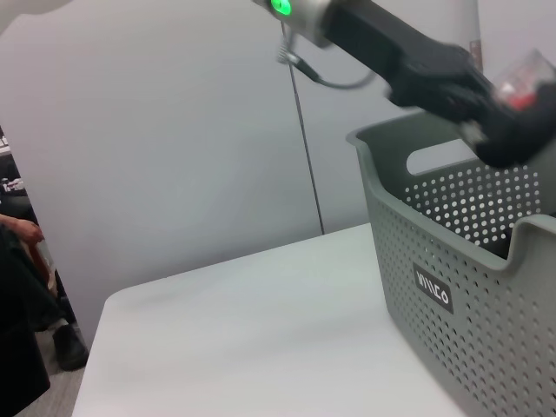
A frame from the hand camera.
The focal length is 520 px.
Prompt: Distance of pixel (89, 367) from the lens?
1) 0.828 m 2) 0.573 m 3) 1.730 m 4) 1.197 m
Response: 2) 0.573 m

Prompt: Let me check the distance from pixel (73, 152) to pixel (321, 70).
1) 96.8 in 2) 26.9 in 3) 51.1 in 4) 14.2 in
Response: 4) 14.2 in

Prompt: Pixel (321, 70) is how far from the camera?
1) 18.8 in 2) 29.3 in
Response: 2) 29.3 in

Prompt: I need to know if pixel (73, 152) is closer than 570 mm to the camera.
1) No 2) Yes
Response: 1) No

